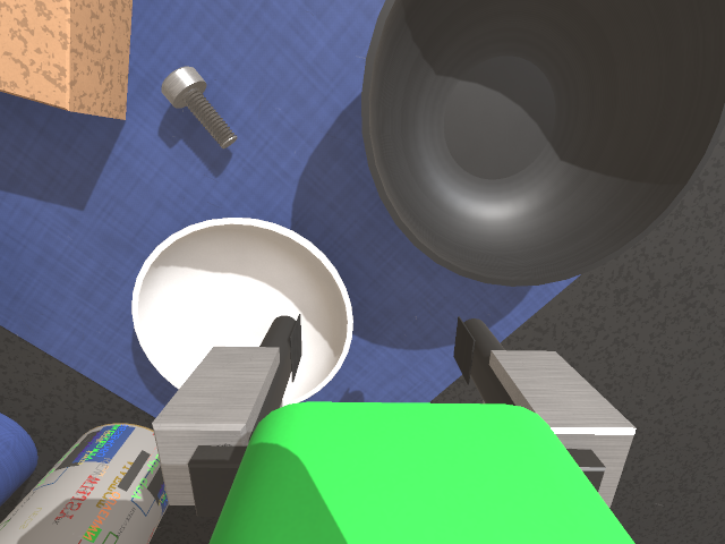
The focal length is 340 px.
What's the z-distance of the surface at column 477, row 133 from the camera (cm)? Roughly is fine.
18

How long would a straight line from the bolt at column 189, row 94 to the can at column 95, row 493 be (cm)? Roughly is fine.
22

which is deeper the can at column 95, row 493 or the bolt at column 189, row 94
can

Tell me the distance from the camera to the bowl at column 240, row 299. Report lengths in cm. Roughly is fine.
20

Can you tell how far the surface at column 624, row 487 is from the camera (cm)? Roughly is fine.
28

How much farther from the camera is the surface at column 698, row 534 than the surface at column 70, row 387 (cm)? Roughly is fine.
8

